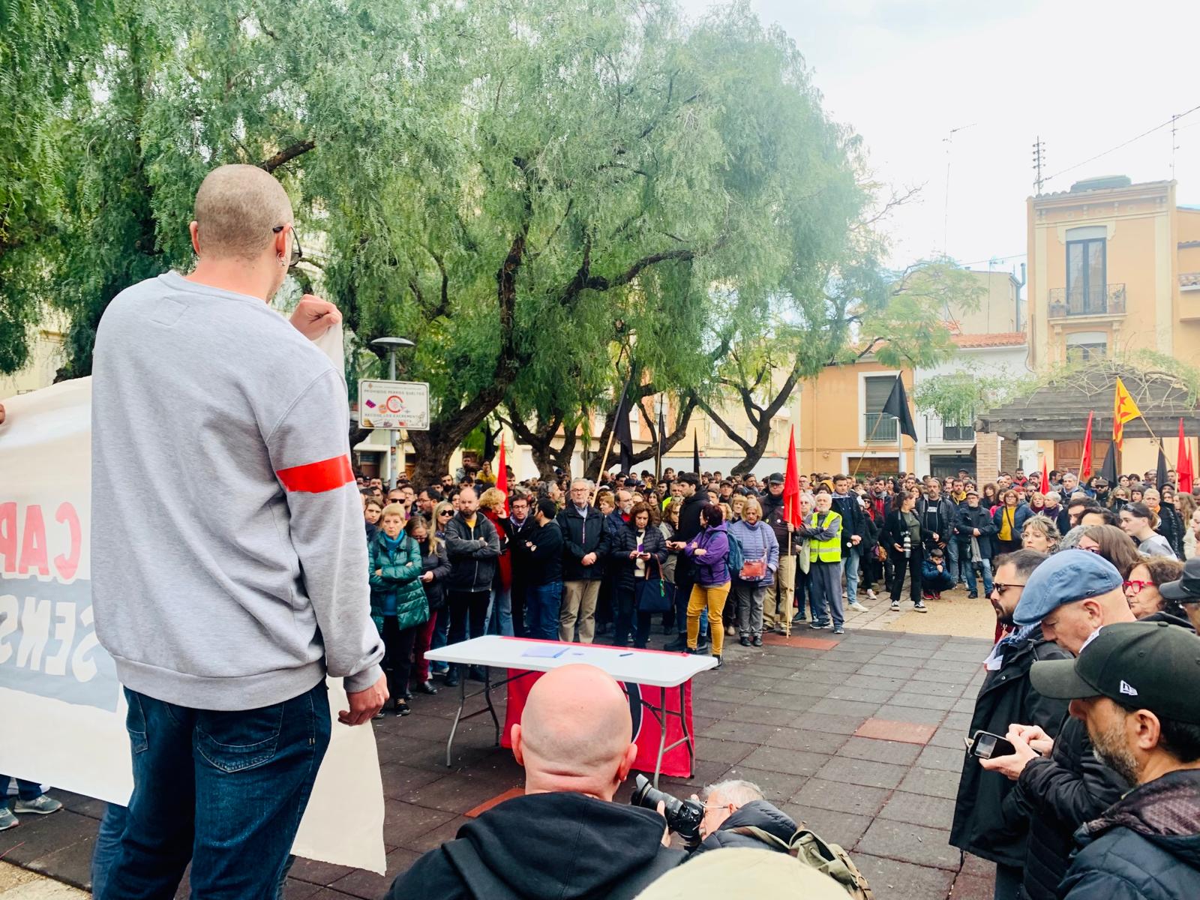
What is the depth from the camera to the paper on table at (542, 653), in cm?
577.0
